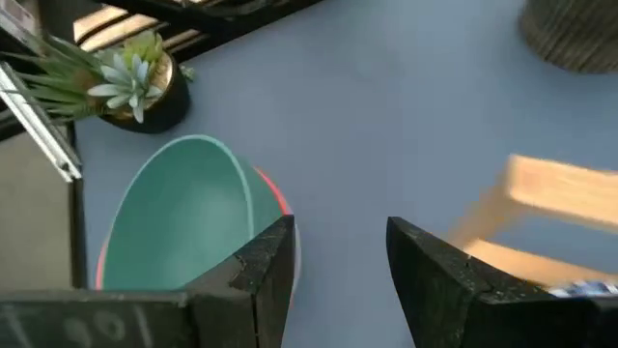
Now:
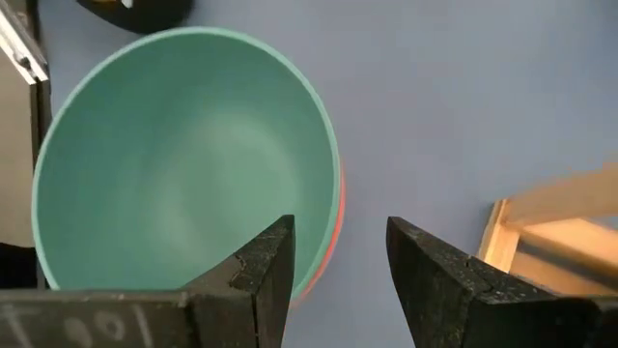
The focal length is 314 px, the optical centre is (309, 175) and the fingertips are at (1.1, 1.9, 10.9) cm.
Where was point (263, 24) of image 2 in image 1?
[242, 120]
